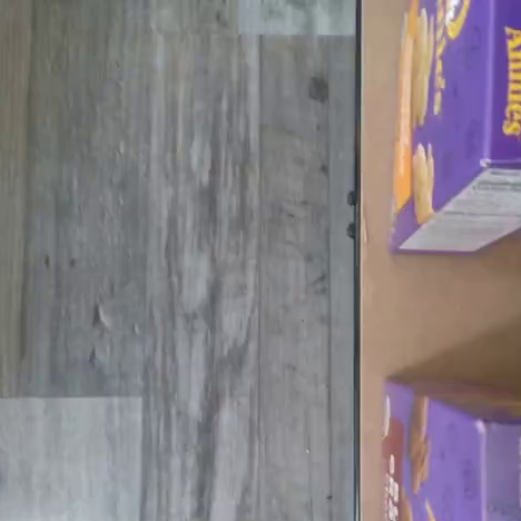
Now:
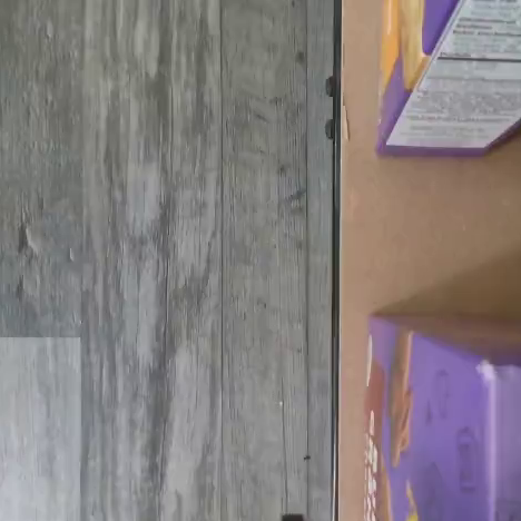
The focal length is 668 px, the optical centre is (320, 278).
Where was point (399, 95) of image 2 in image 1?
[411, 223]
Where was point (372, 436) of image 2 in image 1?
[392, 475]
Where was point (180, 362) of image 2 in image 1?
[224, 417]
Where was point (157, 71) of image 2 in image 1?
[209, 180]
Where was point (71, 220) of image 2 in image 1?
[137, 300]
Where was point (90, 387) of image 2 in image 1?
[149, 439]
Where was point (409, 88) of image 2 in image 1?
[420, 223]
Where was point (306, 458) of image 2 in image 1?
[329, 497]
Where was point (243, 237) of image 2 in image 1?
[276, 313]
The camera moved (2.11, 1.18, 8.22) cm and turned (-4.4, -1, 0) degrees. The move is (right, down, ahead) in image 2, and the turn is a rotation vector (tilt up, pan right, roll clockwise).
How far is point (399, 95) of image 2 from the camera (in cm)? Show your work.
Same point in image 1: (411, 223)
Lens distortion: small
Without the rotation = (411, 223) rotated by (4.4, 1, 0) degrees = (424, 171)
Disparity in y = 171 − 95 = 76 px
Pixels from centre = 171 − 278 = -107 px
Depth = (focal length × move down − pixels from centre × move ahead) ÷ disparity = (668 × 1.18 − (-107) × 8.22) ÷ 76 = (788.24 − (-879.54)) ÷ 76 = 1667.78 ÷ 76 = 21.9 cm
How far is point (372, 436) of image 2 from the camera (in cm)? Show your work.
Same point in image 1: (392, 475)
Lens distortion: small
Without the rotation = (392, 475) rotated by (4.4, 1, 0) degrees = (402, 421)
Disparity in x = 402 − 372 = 30 px
Pixels from centre = 402 − 320 = 82 px
Depth = (focal length × move right − pixels from centre × move ahead) ÷ disparity = (668 × 2.11 − 82 × 8.22) ÷ 30 = (1409.48 − 674.04) ÷ 30 = 735.44 ÷ 30 = 24.5 cm
